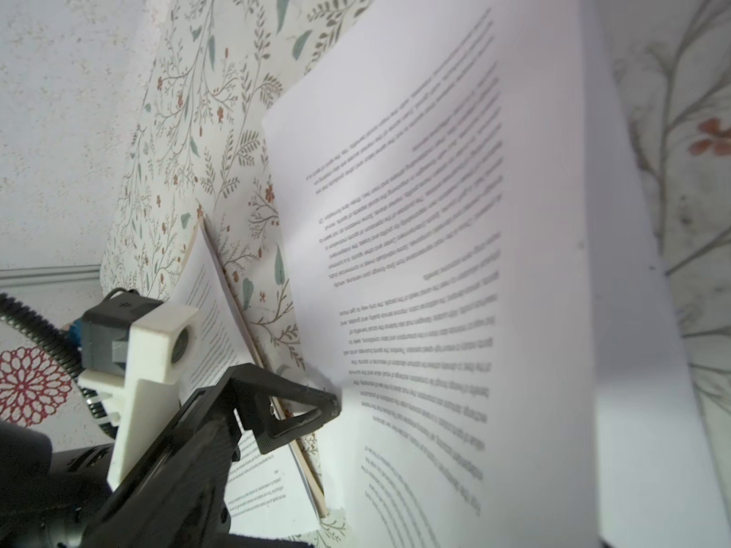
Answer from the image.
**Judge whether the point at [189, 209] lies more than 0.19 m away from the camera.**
yes

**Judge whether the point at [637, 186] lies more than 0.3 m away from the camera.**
no

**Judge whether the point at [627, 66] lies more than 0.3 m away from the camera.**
no

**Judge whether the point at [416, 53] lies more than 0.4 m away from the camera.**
no

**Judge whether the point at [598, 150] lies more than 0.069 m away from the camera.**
yes

